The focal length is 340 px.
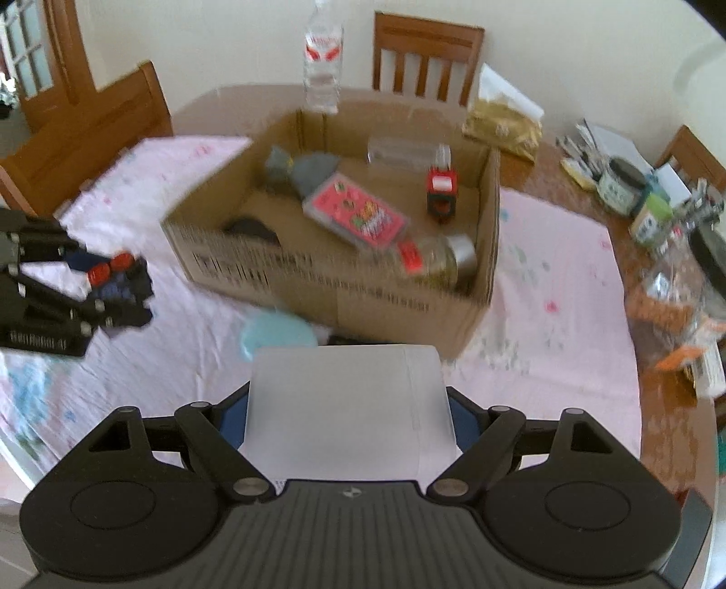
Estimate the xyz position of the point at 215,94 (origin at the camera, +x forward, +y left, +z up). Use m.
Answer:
(0.602, 0.312, 0.491)

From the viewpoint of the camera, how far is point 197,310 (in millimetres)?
278

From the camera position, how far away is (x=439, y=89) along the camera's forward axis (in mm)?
1017

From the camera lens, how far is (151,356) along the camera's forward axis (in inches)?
9.87

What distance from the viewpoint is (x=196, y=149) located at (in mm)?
435

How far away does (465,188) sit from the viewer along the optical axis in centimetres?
37.8

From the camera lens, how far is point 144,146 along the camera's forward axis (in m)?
0.46

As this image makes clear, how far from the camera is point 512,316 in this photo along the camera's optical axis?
28.3 cm

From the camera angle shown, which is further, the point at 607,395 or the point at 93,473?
the point at 607,395

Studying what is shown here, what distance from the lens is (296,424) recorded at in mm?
112

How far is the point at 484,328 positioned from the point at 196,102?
2.396 feet

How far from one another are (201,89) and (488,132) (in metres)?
1.43

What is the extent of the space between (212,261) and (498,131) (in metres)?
0.47

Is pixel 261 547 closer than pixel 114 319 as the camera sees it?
Yes

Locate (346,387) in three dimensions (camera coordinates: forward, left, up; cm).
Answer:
(12.1, 0.2, -2.8)

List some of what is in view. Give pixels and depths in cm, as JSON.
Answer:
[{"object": "frosted plastic box", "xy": [347, 408], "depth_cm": 11.6}]

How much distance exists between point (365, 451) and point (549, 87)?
55.26 inches

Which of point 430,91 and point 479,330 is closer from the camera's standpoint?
point 479,330
